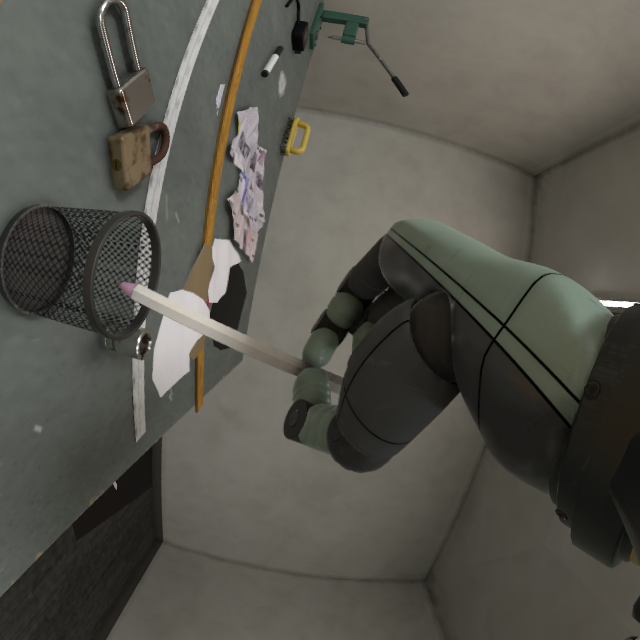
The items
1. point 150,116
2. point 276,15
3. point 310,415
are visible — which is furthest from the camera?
point 276,15

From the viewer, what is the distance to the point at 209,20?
294 mm

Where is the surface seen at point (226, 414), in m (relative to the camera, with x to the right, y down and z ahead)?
(-0.648, 0.655, 2.175)

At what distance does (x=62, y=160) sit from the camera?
0.592 ft

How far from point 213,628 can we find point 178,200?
2647 millimetres

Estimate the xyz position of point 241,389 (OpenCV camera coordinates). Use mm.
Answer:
(-529, 468, 2161)

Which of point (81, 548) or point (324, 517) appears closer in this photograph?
point (81, 548)

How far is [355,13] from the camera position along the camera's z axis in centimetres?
101.5

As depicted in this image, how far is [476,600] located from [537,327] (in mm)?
2663

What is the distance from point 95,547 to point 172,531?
1.060 meters

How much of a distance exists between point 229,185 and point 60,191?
45.2cm

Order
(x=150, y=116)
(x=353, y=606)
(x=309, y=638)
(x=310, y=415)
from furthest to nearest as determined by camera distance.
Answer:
(x=353, y=606) > (x=309, y=638) > (x=150, y=116) > (x=310, y=415)

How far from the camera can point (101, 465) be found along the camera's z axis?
0.309 metres

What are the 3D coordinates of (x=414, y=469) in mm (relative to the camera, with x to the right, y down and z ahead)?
(702, 1110, 2225)

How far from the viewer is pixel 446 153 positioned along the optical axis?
2039mm

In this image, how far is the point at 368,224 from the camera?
2.080 m

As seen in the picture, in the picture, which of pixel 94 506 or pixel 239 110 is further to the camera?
pixel 94 506

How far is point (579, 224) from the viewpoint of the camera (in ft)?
5.050

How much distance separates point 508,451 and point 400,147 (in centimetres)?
237.6

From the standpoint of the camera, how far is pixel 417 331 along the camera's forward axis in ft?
0.300

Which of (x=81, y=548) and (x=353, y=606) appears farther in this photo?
(x=353, y=606)

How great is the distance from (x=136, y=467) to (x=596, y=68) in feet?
11.481

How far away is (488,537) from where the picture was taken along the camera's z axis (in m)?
1.753
